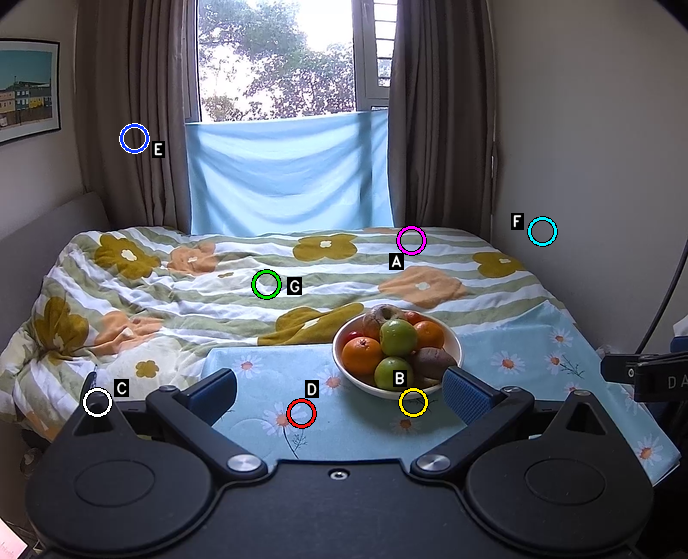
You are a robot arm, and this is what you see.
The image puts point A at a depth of 1372 millimeters.
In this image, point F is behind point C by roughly 1074 millimeters.
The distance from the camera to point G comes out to 1110 millimeters.
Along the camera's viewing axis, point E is 1235 millimeters out.
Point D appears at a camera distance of 416 millimeters.
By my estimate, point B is 423 millimeters from the camera.
